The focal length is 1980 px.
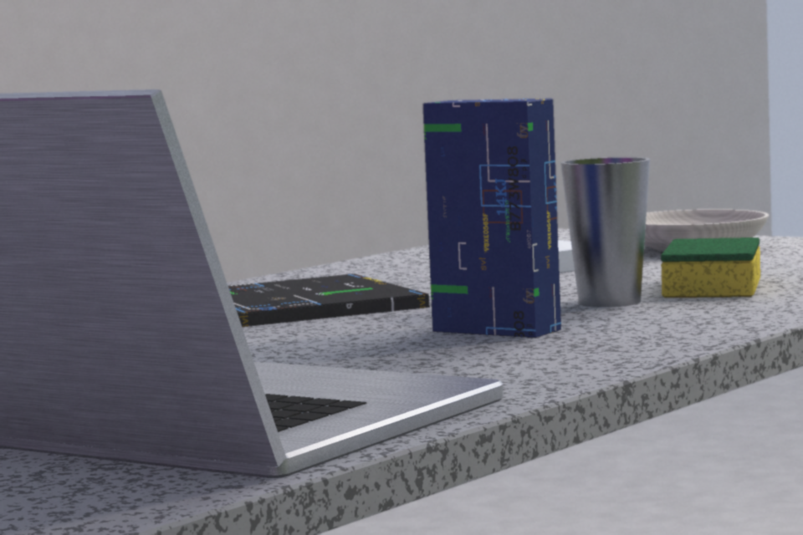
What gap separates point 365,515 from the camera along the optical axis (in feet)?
3.435

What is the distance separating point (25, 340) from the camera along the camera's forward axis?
106.5 centimetres

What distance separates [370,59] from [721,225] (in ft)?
12.658

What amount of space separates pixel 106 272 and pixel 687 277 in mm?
701

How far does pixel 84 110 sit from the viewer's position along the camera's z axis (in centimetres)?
94.9

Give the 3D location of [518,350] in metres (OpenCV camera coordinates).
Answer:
(0.081, 0.058, 1.379)

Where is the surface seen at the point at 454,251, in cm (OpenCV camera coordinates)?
(3.9, -1.2, 145.9)

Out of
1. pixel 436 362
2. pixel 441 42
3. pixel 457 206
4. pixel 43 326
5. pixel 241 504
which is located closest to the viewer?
pixel 241 504

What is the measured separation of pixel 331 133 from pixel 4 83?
107.1 cm

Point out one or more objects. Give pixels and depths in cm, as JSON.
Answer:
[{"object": "box", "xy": [493, 216], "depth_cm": 143.6}, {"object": "bowl", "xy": [667, 233], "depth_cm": 185.4}]

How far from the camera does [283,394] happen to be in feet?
3.890

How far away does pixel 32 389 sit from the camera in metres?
1.084

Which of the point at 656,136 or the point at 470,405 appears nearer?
the point at 470,405

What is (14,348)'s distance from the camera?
1.073 meters

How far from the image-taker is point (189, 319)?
0.989 m

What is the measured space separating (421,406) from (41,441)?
0.215 meters

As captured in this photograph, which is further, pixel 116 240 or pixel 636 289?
pixel 636 289

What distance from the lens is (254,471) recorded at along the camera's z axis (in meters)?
1.022
